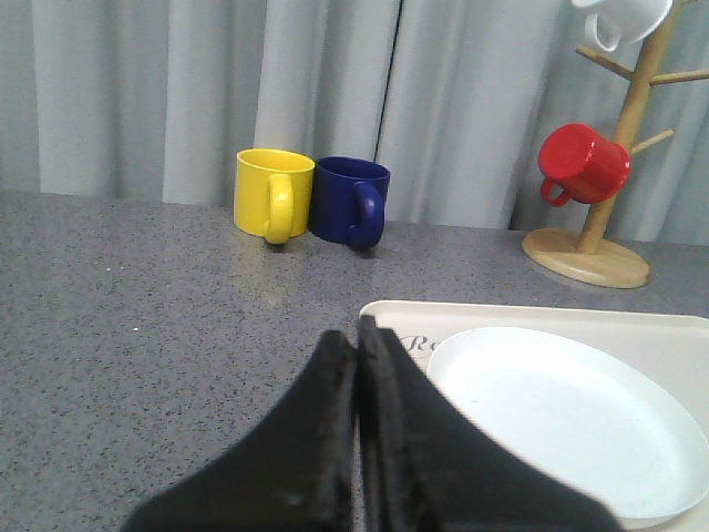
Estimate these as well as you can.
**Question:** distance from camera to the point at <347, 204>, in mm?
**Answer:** 605

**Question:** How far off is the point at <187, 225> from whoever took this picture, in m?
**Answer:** 0.613

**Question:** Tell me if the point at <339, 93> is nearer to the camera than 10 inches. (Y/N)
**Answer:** N

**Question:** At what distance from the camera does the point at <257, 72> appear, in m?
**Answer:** 0.647

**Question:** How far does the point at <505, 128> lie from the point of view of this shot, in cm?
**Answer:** 68.8

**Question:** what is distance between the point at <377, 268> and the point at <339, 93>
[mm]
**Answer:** 227

